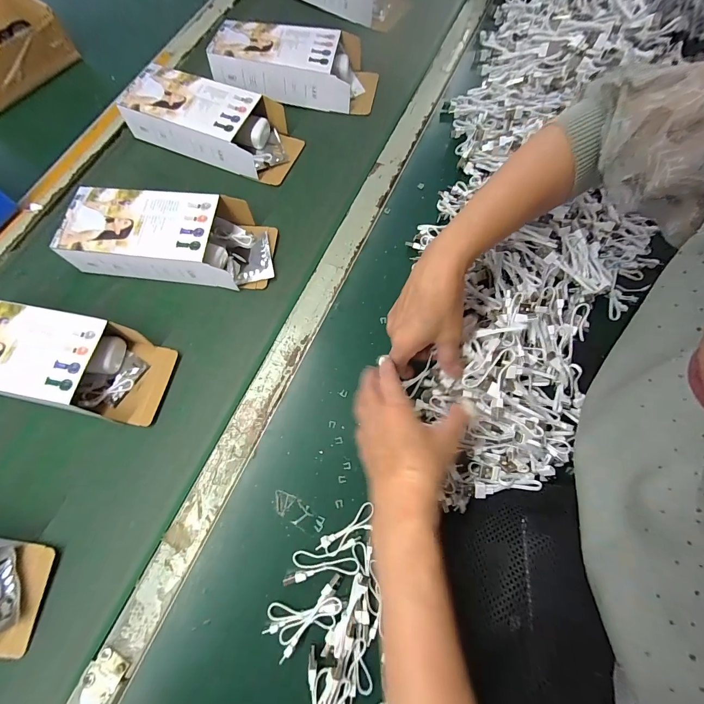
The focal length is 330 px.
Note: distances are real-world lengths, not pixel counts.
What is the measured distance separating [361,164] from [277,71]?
0.614 ft

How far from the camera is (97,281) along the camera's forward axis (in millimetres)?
442

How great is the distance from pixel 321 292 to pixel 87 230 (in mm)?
296

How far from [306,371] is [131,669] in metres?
0.320

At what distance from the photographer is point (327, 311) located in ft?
1.380

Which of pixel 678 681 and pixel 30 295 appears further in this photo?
pixel 30 295

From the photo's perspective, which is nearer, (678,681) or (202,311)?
(678,681)

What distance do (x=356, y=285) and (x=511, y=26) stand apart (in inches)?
19.14

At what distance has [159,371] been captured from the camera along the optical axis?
40.0cm

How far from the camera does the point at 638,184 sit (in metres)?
0.262

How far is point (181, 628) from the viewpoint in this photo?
0.312 meters

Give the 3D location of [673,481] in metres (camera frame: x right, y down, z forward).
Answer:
(0.218, 0.088, 0.224)

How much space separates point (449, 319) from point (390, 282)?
0.143m

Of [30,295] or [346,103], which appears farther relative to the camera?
[346,103]

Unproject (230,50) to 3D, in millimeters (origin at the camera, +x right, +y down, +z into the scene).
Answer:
(-182, -451, 495)

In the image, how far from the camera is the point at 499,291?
389mm

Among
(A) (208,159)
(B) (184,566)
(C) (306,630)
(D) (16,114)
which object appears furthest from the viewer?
(D) (16,114)

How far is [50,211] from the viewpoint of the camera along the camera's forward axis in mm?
486

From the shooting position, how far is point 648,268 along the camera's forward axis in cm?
42.5

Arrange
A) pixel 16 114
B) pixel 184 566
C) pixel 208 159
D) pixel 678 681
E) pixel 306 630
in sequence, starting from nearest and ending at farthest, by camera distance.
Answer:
pixel 678 681 → pixel 306 630 → pixel 184 566 → pixel 208 159 → pixel 16 114

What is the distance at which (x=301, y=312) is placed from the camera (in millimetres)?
422

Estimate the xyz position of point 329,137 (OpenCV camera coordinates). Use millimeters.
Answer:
(-35, -336, 520)

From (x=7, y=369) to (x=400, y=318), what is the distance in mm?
417
